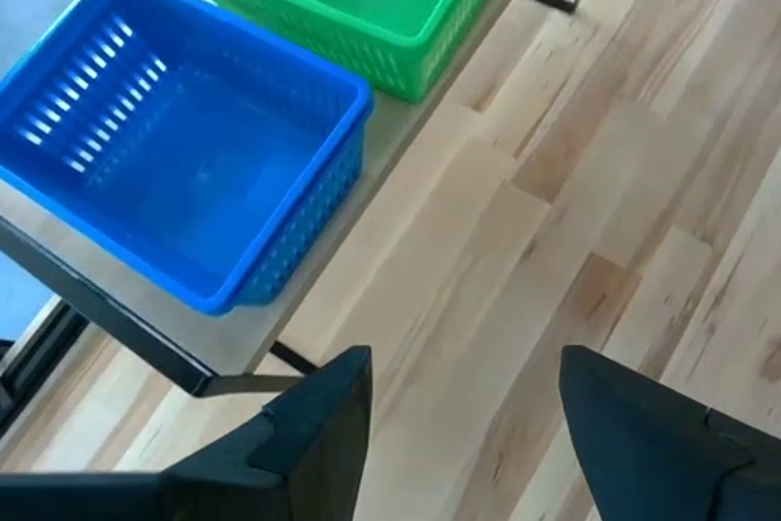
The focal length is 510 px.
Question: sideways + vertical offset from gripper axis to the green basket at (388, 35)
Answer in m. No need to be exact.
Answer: Move 0.03 meters to the left and 0.08 meters up.

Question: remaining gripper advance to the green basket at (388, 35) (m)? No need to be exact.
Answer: 0.14 meters.

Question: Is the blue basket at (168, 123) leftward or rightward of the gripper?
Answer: Left, judging by the image.

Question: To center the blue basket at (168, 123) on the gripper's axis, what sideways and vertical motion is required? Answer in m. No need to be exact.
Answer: Aligning the claw with the blue basket at (168, 123) in the end effector's frame takes 0.15 meters to the left and 0.04 meters up.

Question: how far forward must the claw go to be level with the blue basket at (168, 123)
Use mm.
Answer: 190 millimeters.

